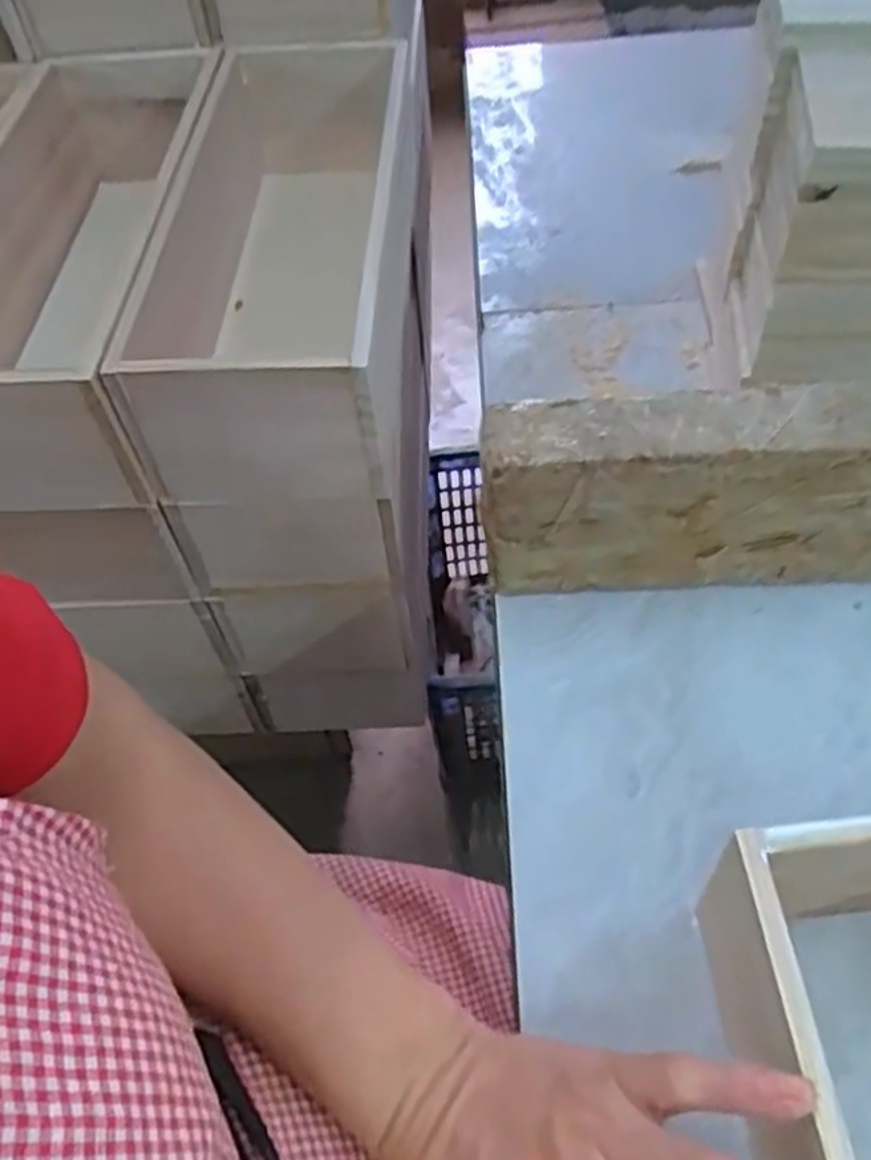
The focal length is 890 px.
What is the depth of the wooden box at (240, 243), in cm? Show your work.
Opposite edges: (266, 51), (240, 501)
Physical size ≈ 28.7 cm
Size in pixels = √((266 - 240)² + (501 - 51)²) = 451 px
Depth = focal length · physical size / size in pixels = 890 · 28.7 / 451 = 56.6 cm
